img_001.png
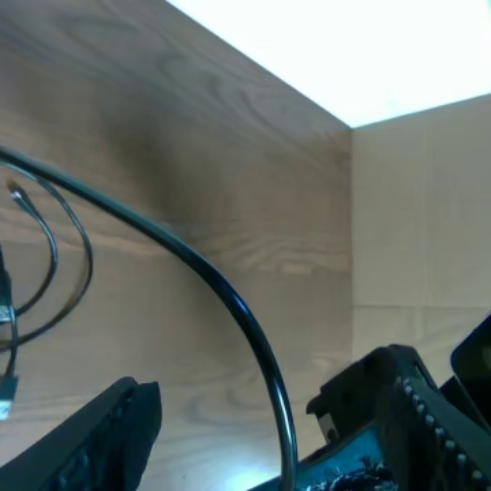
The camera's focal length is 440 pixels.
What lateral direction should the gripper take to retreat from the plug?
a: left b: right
b
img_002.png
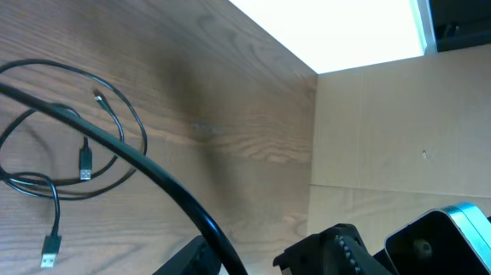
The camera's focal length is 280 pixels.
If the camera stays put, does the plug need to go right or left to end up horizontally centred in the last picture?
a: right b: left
a
